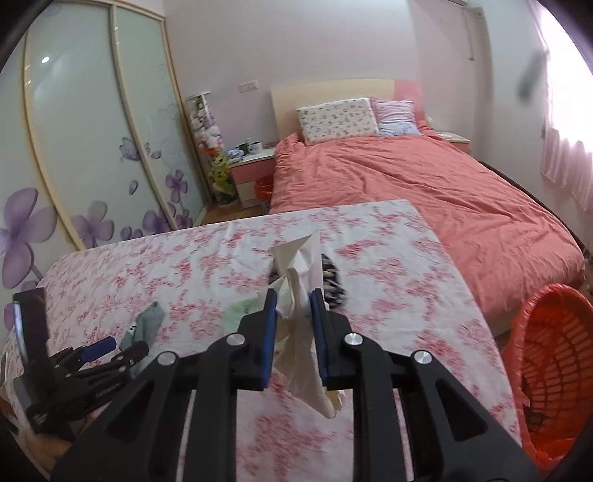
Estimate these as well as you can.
> Estimate the distance from the camera to the crumpled tissue at (302, 274). Report lengths in m. Roughly is fine. Just the number.
0.12
> Which one is deeper in the image, the spot at pixel (408, 284) or the floral sheet at (185, 271)?
floral sheet at (185, 271)
> Report the depth value at the spot at pixel (276, 219). Report lengths in m. Roughly is fine. Just the number.
0.41
> Estimate the camera's range to the spot at pixel (457, 142). Report lengths in m. Roughly is fine. Just the number.
1.70
> Which one is deeper in the image, the spot at pixel (173, 336) or the spot at pixel (262, 345)?
spot at pixel (173, 336)
> Can you tell if the spot at pixel (429, 303) is more than 0.46 m away from the camera?
No
> What is the depth value of the spot at pixel (232, 103)? Report lengths in m. Roughly is fine. Just the number.
1.84
> Between the crumpled tissue at (302, 274) and the floral sheet at (185, 271), what's the distance? Report lengths in m. Roughly is fine. Just the number.
0.28
